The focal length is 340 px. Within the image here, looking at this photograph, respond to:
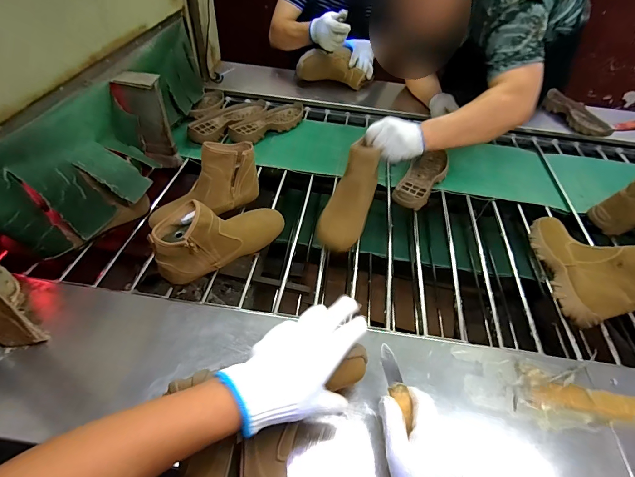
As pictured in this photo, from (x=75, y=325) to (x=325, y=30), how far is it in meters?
1.025

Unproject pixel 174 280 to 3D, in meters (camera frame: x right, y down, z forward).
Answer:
(-0.268, 0.078, 0.630)

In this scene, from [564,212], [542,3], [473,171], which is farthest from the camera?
[473,171]

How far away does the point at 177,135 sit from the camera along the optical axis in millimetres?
960

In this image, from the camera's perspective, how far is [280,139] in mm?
1001

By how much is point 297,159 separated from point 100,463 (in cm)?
82.6

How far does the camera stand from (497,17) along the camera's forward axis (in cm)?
76.8

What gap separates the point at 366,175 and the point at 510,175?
52.3 centimetres

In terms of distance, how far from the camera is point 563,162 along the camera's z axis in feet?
3.398

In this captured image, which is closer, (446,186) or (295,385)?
(295,385)

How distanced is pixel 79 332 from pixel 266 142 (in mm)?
654

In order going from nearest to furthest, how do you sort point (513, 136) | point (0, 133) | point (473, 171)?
point (0, 133) → point (473, 171) → point (513, 136)

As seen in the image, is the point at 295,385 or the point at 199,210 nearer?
the point at 295,385

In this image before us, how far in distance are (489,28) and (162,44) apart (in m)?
0.814

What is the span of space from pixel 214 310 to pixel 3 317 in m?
0.276

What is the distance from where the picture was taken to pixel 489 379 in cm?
53.5

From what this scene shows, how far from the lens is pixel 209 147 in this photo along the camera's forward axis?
2.295 ft

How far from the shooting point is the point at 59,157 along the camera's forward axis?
1.939 ft

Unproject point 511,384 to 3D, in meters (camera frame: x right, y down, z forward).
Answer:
(0.304, 0.229, 0.528)

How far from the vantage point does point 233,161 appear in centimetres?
70.2

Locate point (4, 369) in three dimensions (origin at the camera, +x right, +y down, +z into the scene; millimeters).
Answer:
(-449, 188, 483)

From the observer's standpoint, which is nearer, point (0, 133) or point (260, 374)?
point (260, 374)

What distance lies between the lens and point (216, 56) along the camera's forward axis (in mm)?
1227
